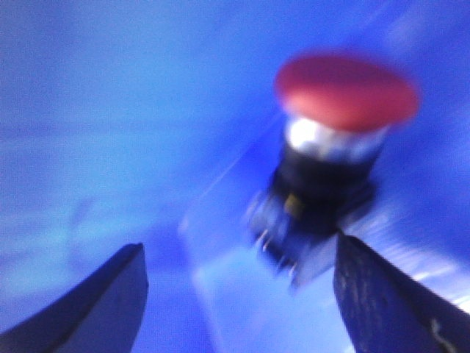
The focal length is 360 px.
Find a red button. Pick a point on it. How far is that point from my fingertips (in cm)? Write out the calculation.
Where the fingertips would meet: pixel (242, 267), depth ≈ 11.7 cm
Red button: pixel (348, 93), depth ≈ 10.0 cm
Forward = object depth − fingertip depth = 10.0 − 11.7 = -1.7 cm
Right of the fingertips ≈ 2.9 cm
Down from the fingertips ≈ -5.2 cm
Total distance = √(forward² + right² + down²) = √((-1.7)² + 2.9² + (-5.2)²) = 6.2 cm
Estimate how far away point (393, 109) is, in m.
0.100
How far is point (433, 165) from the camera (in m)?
0.125
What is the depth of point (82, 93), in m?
0.118
